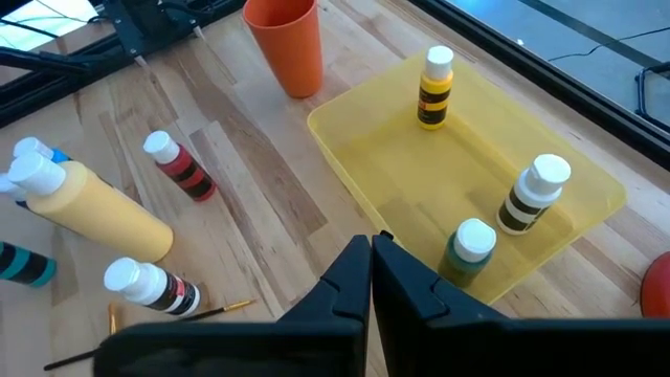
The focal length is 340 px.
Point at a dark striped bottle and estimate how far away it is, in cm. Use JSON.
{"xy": [26, 267], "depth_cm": 36.0}
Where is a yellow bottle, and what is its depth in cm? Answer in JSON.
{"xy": [73, 198], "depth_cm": 26.9}
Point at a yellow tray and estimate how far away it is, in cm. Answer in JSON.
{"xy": [426, 178], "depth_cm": 38.7}
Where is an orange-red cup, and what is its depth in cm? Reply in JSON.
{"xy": [289, 32], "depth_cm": 36.9}
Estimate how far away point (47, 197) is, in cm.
26.3
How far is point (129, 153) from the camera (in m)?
0.470
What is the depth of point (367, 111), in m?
0.414
